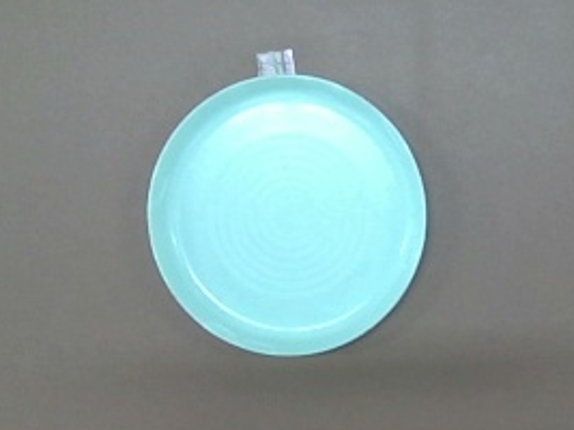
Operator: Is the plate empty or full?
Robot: Empty
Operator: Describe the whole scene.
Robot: A round, light turquoise plate with faint concentric rings sits on a plain grey-brown surface. A small silvery, crinkled-looking piece sticks out from behind its top edge. Nothing else is in view.
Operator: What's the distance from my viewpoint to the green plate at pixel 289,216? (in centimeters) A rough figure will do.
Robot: 57 centimeters
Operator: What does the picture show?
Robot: The picture shows a pale turquoise plate on a plain grey-brown surface, with a small shiny piece poking out at its top edge.
